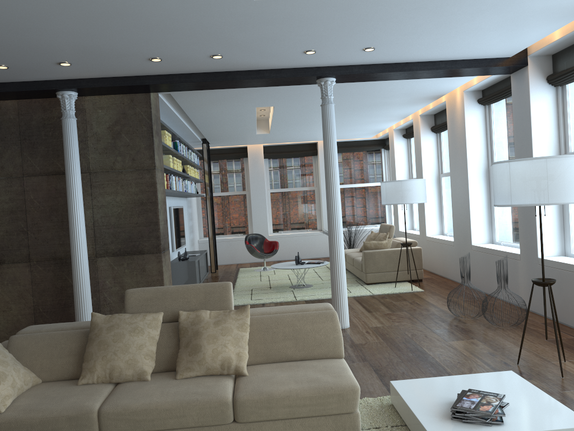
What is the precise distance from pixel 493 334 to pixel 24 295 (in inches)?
208

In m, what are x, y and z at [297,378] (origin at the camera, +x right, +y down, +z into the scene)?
(0.07, 1.03, 3.15)

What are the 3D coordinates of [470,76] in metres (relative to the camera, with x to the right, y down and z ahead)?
(2.42, -1.83, 6.54)

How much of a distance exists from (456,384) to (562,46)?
402 cm

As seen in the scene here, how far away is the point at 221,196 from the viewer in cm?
1303

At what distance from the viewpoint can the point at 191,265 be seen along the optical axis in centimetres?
854

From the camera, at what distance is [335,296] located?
578cm

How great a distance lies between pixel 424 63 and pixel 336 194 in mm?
1786

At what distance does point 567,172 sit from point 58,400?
152 inches

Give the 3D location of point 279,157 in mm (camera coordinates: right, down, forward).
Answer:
(-183, -1503, 13006)

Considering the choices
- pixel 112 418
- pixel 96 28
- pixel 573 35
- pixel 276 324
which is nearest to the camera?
pixel 112 418

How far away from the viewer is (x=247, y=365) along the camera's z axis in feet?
11.4

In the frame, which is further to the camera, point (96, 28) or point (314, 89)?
point (314, 89)

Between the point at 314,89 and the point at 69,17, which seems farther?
the point at 314,89

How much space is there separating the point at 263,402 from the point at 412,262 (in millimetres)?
5938

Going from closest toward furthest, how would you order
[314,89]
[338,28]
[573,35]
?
1. [338,28]
2. [573,35]
3. [314,89]

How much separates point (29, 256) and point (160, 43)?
3.11m

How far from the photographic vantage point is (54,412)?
9.58 ft

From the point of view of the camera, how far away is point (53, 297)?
5.88m

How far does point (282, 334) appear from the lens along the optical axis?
355cm

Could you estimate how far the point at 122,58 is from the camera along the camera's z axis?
479 cm

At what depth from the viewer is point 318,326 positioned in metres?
3.58

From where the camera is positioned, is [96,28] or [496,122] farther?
[496,122]
